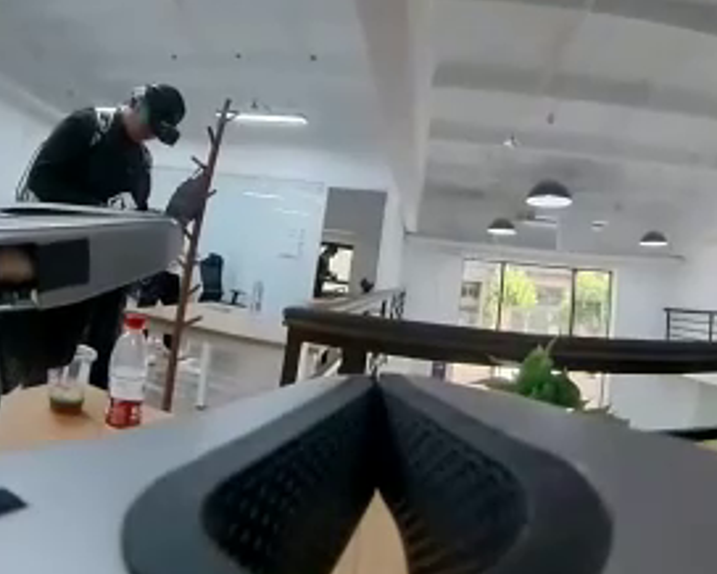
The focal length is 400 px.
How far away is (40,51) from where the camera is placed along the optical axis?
4354 millimetres

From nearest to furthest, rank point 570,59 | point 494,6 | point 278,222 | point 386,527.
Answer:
point 386,527 < point 494,6 < point 570,59 < point 278,222

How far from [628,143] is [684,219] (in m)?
1.975

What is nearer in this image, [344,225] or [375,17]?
[375,17]

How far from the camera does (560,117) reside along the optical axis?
4.510m

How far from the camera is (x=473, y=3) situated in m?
2.913

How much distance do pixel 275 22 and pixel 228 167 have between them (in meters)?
2.701

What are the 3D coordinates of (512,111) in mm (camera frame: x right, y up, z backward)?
(2035, 2221, -4604)

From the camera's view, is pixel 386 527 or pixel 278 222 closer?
pixel 386 527

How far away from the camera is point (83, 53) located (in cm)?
447.5

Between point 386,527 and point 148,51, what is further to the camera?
point 148,51

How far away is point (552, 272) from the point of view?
6.315 m

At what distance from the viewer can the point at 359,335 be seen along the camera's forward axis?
36.05 inches

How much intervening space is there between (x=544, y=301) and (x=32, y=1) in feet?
27.928

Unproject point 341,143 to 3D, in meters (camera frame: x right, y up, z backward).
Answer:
(-0.266, 2.103, -5.593)

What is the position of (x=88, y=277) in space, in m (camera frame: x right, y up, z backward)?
(-0.111, -0.001, -0.150)

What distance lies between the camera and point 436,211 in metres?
6.691

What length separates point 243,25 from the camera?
3.729 meters

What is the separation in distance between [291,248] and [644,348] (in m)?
5.148

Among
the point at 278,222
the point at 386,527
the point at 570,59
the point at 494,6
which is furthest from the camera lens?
the point at 278,222

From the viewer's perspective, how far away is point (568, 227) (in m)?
6.266

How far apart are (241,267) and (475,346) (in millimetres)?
5257

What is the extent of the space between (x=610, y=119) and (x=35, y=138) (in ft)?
27.815
